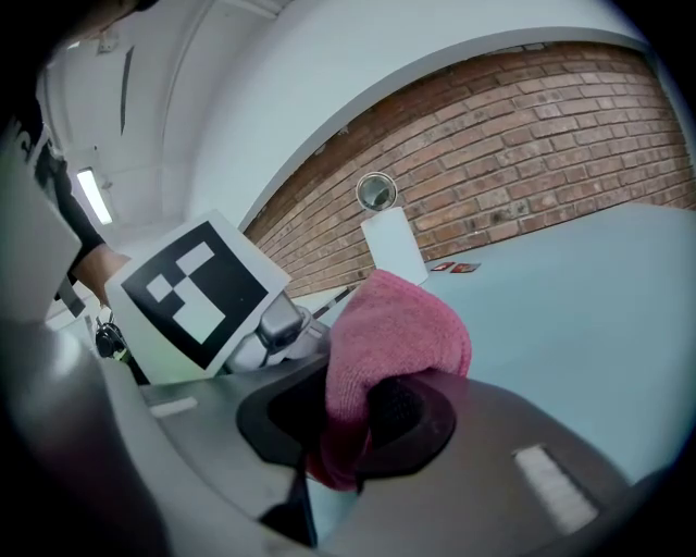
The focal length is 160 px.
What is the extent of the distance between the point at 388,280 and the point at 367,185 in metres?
0.481

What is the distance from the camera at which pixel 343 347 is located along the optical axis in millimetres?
84

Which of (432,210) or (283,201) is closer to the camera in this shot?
(432,210)

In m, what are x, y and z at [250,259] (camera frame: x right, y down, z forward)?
(-0.056, -0.008, 0.083)

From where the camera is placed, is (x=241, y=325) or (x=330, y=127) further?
(x=330, y=127)

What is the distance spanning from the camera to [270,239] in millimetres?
1142

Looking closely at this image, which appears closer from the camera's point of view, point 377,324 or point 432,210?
point 377,324

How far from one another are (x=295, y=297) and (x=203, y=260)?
3.916 ft

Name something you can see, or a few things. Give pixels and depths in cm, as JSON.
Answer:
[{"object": "cloth", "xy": [397, 327], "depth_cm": 8.5}]

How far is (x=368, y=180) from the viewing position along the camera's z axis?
18.64 inches

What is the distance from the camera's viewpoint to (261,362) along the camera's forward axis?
3.30 inches

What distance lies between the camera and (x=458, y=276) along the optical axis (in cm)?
36.2

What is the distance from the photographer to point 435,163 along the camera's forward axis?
487 mm

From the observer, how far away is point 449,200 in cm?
50.7

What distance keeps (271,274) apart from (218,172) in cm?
170.9

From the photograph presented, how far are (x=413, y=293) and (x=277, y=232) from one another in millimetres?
1149

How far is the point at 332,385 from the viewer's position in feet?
0.251

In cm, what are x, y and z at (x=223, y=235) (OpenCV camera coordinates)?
(-6.8, -2.0, 7.3)
